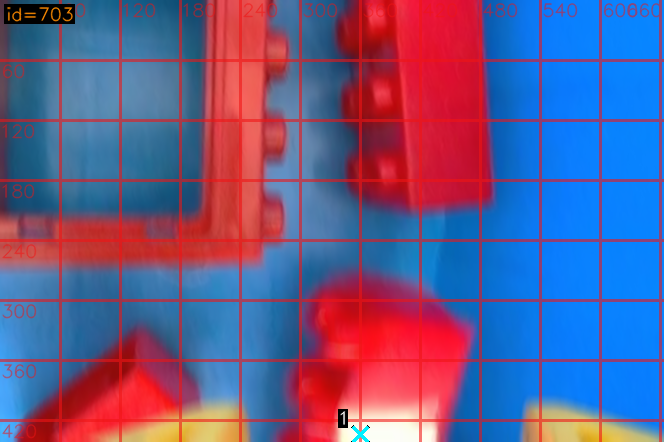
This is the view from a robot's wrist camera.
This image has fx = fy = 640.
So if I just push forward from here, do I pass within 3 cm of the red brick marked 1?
Yes.

